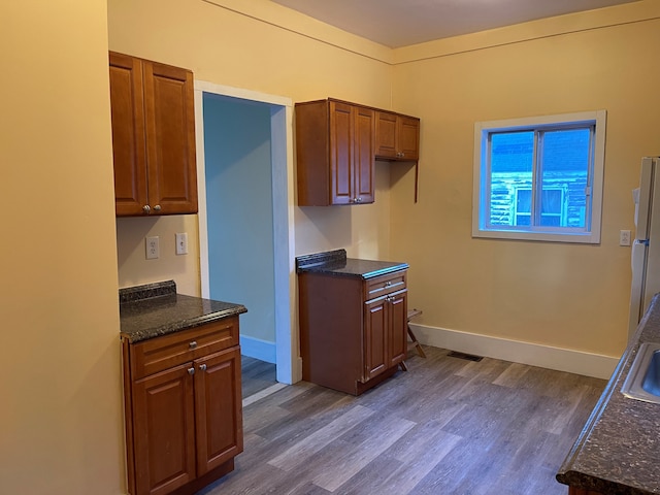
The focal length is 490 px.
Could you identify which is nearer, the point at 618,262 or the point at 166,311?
the point at 166,311

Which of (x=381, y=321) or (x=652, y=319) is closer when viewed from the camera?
(x=652, y=319)

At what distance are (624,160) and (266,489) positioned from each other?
10.8 ft

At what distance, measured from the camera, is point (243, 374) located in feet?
13.2

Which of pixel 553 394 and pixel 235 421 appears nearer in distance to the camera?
pixel 235 421

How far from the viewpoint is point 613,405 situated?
1.34m

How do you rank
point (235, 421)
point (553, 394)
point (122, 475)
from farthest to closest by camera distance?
point (553, 394) → point (235, 421) → point (122, 475)

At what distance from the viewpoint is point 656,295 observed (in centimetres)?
282

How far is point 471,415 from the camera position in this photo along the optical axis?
3268 mm

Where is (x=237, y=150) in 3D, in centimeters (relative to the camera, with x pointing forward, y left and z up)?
(427, 80, 84)

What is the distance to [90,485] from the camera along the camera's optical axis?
2.04 metres

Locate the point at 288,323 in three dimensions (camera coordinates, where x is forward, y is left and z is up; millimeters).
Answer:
(3760, 318, -576)

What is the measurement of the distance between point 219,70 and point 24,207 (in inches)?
65.2

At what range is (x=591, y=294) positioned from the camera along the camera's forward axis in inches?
151

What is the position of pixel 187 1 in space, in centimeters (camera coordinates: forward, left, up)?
(287, 83, 143)

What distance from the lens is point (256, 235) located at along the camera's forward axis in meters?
4.25

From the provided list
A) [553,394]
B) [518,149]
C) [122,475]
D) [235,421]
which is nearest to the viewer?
[122,475]

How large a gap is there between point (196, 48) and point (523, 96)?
2601mm

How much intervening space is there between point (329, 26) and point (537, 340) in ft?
10.1

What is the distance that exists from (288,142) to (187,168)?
1.19 meters

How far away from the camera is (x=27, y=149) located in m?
1.80

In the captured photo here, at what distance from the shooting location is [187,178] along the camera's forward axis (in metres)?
2.55

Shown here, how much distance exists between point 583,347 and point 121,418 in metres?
3.42
